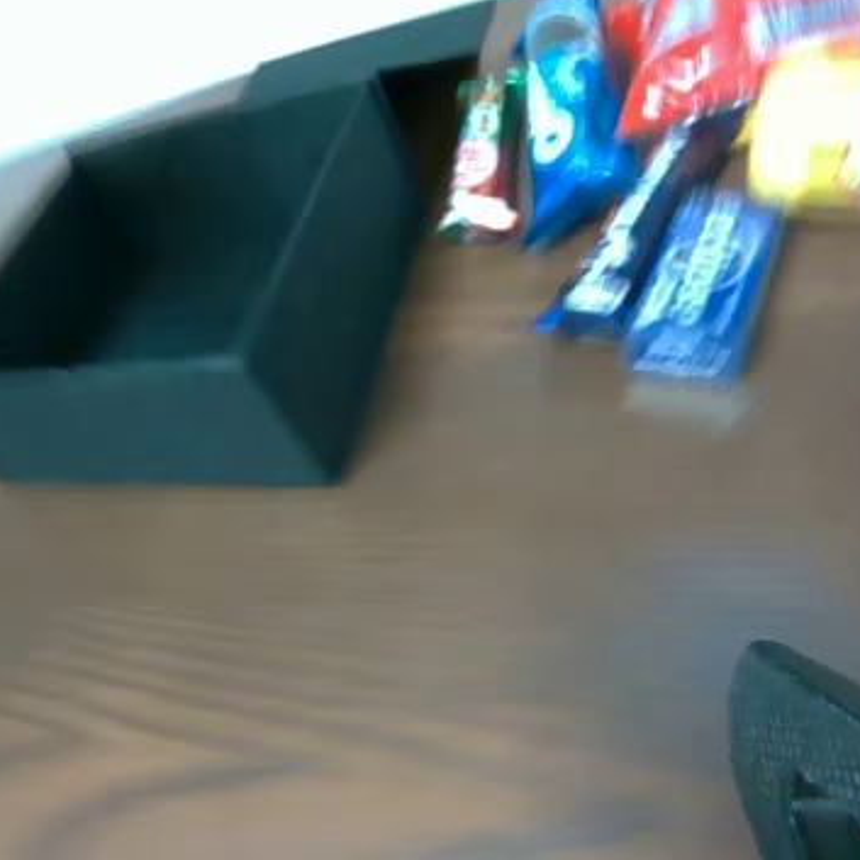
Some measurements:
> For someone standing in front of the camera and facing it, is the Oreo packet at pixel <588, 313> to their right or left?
left
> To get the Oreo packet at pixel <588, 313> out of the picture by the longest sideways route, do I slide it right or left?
left
